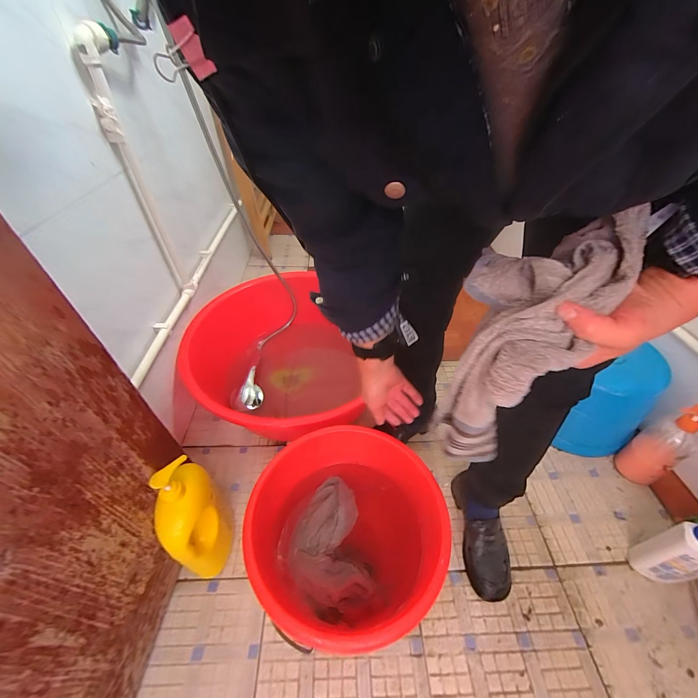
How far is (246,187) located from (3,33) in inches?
34.01

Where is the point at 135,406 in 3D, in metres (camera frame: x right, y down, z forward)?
(-0.337, 0.091, 0.506)

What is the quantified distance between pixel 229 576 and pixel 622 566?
79.8cm

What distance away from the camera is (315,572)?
526 mm

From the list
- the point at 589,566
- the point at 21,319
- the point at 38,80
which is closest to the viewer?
the point at 21,319

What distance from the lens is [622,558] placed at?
66.0 centimetres

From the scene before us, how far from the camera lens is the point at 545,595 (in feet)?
2.068

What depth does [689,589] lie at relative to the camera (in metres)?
0.613

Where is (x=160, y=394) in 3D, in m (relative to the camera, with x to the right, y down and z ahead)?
(-0.448, 0.108, 0.764)

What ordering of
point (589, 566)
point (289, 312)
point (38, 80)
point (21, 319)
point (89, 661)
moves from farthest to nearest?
point (289, 312) > point (589, 566) > point (38, 80) > point (89, 661) > point (21, 319)

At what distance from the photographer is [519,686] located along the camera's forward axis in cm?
54.4

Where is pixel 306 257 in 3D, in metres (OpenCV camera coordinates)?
(-0.207, -0.445, 1.559)

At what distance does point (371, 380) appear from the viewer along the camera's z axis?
0.530m

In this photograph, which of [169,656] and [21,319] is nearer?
[21,319]

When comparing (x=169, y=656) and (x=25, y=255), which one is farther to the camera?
(x=169, y=656)

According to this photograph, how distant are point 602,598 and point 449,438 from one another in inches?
23.73

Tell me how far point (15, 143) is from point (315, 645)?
0.792 m

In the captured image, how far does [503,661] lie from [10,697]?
27.33 inches

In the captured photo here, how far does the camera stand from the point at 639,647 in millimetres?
573

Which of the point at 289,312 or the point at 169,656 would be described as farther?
the point at 289,312

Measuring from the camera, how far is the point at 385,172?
22.4cm

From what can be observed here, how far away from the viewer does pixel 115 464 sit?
48.2 centimetres

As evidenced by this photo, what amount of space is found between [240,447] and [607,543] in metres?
0.872
